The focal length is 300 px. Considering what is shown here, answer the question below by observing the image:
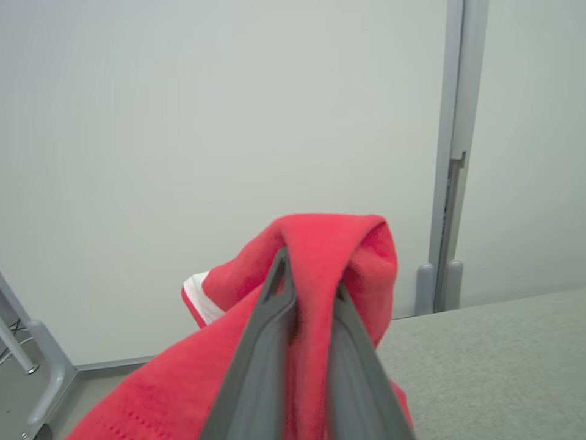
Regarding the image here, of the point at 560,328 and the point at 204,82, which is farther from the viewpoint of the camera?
the point at 204,82

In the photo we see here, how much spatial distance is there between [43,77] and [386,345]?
26.85 inches

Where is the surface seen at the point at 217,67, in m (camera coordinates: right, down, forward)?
(-0.130, -0.261, 0.526)

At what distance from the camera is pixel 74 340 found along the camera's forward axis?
0.733 m

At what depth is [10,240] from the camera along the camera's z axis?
2.030 feet

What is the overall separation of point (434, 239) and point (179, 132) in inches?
21.66

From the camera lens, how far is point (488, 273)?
74.8 cm

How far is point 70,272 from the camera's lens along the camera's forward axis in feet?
2.162

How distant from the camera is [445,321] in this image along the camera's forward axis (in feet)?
1.283

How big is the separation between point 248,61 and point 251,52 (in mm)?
14

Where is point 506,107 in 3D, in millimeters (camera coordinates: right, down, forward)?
(436, -230, 585)

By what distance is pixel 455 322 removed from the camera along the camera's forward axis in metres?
0.384

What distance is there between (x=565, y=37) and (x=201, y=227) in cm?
81.8

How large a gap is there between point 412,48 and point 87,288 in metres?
0.834

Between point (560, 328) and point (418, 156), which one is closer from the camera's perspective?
point (560, 328)

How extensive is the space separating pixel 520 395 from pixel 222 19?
650mm

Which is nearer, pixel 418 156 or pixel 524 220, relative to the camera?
pixel 418 156

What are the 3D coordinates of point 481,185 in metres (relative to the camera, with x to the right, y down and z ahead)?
(0.423, -0.078, 0.647)

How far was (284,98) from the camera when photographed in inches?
21.78

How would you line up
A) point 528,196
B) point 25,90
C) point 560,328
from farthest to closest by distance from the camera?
point 528,196 → point 25,90 → point 560,328

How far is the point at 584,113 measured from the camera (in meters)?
0.598

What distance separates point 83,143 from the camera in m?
0.557

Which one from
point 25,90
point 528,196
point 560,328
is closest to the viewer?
point 560,328
